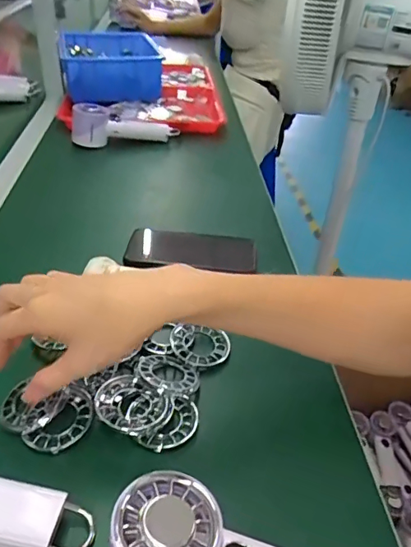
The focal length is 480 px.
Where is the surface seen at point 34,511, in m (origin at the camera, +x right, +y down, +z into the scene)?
(-0.110, 0.153, 0.308)

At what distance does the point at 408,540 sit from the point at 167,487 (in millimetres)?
913

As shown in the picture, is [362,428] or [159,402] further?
[362,428]

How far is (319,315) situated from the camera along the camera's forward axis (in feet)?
1.196

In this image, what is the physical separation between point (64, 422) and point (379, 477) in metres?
0.941

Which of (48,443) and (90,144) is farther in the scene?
(90,144)

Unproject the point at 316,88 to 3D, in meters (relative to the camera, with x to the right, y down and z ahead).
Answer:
(0.199, -0.334, 0.871)

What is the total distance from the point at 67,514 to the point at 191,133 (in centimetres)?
78.4

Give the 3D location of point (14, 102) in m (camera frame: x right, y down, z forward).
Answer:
(-0.446, -0.400, 1.138)

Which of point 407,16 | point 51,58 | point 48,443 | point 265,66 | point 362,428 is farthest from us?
point 265,66

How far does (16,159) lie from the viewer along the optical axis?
99.0 cm

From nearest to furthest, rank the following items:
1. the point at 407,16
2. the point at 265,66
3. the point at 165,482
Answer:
the point at 165,482
the point at 407,16
the point at 265,66

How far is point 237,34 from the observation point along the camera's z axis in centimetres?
170.4

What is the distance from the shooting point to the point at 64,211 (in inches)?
36.35

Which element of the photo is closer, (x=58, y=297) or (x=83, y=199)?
(x=58, y=297)

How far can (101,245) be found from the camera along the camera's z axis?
954 mm

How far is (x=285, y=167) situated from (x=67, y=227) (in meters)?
2.091

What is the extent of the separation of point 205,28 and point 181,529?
203.3 cm

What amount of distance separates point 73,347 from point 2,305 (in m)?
0.074

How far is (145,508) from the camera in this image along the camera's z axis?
0.269 meters

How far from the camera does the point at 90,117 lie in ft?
2.852

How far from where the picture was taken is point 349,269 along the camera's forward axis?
8.491 ft

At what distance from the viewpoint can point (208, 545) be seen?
10.46 inches
